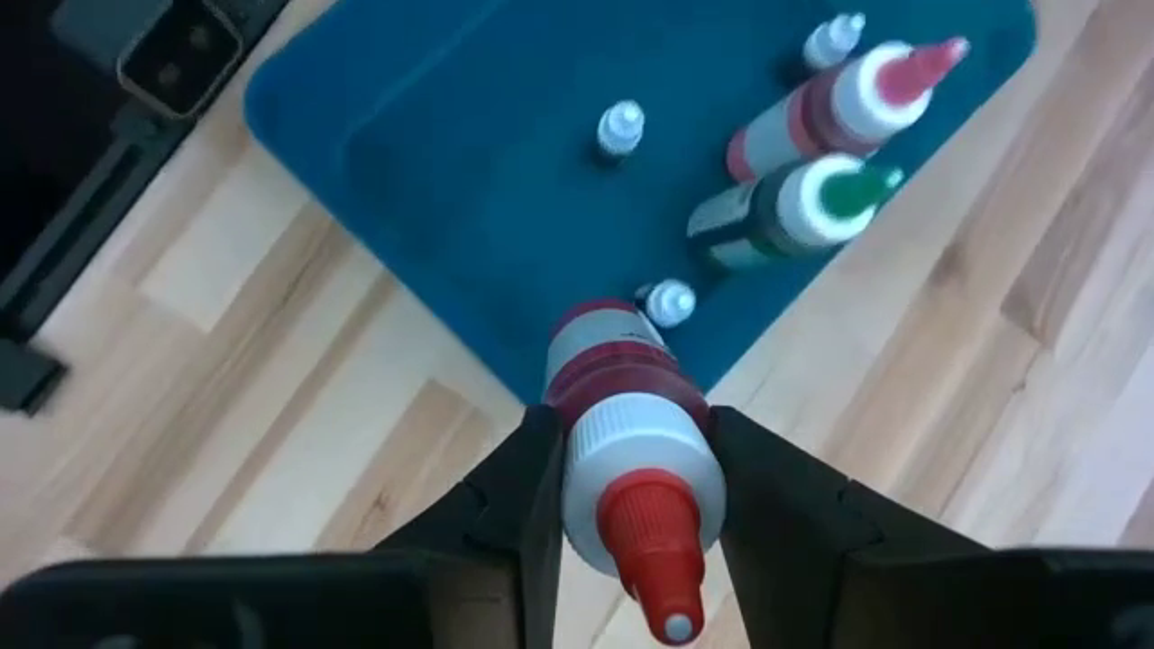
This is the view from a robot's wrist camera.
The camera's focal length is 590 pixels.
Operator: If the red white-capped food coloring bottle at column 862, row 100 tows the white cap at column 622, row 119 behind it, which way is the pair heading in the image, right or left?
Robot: right
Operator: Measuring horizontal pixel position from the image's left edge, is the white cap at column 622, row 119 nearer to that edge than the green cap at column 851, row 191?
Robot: yes
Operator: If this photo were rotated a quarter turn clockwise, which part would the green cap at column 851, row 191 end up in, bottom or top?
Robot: bottom
